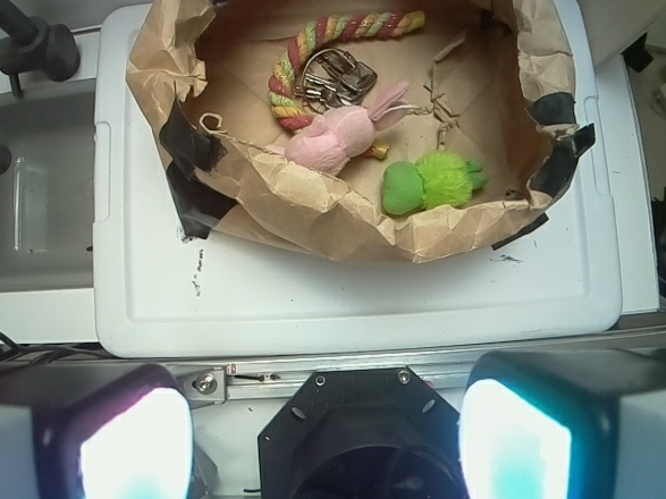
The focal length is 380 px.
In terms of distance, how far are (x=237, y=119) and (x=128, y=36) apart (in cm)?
11.8

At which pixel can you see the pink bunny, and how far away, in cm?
(335, 138), 24.5 cm

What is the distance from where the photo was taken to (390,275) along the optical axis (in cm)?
27.9

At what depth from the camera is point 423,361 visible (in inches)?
10.86

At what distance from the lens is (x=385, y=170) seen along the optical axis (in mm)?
273

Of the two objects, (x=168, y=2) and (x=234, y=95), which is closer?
(x=168, y=2)

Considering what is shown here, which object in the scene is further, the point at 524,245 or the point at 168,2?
the point at 524,245

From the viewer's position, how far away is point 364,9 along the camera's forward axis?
27.6cm

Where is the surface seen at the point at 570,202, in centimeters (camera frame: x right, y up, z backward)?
(18.6, 3.7, -29.4)

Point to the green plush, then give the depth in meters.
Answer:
(430, 183), 0.257 meters

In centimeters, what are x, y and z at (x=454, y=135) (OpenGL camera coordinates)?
(9.1, 8.5, -28.3)

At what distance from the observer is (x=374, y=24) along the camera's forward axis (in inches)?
10.85

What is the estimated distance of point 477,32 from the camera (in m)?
0.284

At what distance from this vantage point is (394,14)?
27.7 centimetres

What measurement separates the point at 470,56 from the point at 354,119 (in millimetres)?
118

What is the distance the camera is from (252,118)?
0.275 m

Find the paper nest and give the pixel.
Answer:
(342,220)

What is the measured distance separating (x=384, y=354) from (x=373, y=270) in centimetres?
6.2

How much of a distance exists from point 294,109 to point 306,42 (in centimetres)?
5.3
